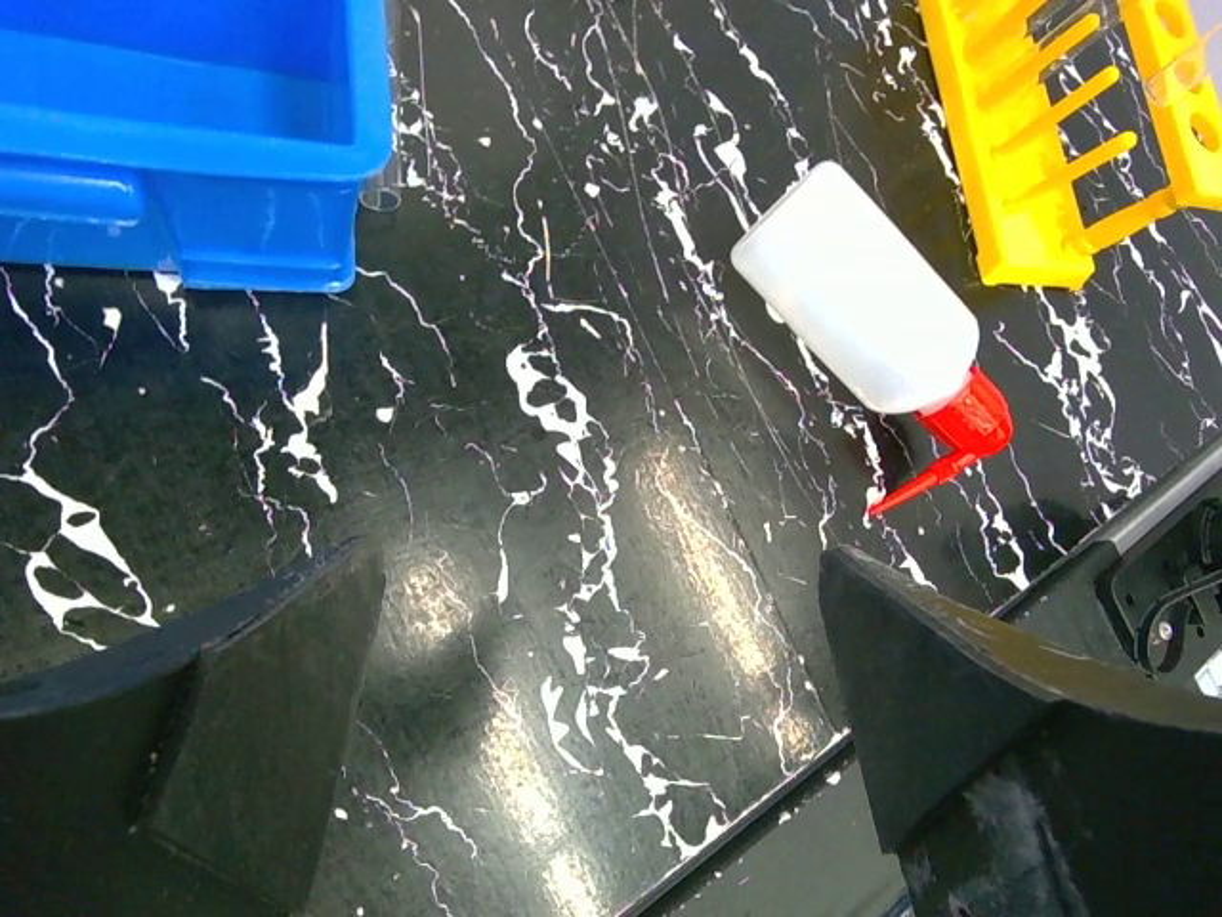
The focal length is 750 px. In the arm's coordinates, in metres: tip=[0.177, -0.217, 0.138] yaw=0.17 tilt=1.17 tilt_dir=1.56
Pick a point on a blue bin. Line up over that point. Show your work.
Blue bin: pixel (193, 138)
Spot straight below the gripper: (465, 608)
Offset right in the image ≈ -0.092 m
Offset up in the image ≈ 0.102 m
Image right, in the arm's axes = (cos(yaw), sin(yaw)) = (cos(0.17), sin(0.17)) = (0.986, 0.169)
Image up, in the arm's axes = (-sin(yaw), cos(yaw)) = (-0.169, 0.986)
Move = offset right × image right + offset up × image up = -0.092 × (0.986, 0.169) + 0.102 × (-0.169, 0.986) = (-0.108, 0.085) m
Goal = tip + move = (0.177, -0.217) + (-0.108, 0.085) = (0.069, -0.132) m
Distance to move = √((-0.108)² + 0.085²) = 0.137 m
Lined up before moving (within 0.02 m)? 0.137 ≥ 0.02, so no
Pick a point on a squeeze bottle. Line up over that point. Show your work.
Squeeze bottle: pixel (825, 256)
Spot straight below the gripper: (465, 608)
Offset right in the image ≈ 0.126 m
Offset up in the image ≈ 0.141 m
Image right, in the arm's axes = (cos(yaw), sin(yaw)) = (cos(0.17), sin(0.17)) = (0.986, 0.169)
Image up, in the arm's axes = (-sin(yaw), cos(yaw)) = (-0.169, 0.986)
Move = offset right × image right + offset up × image up = 0.126 × (0.986, 0.169) + 0.141 × (-0.169, 0.986) = (0.100, 0.160) m
Goal = tip + move = (0.177, -0.217) + (0.100, 0.160) = (0.277, -0.057) m
Distance to move = √(0.100² + 0.160²) = 0.189 m
Lined up before moving (within 0.02 m)? 0.189 ≥ 0.02, so no
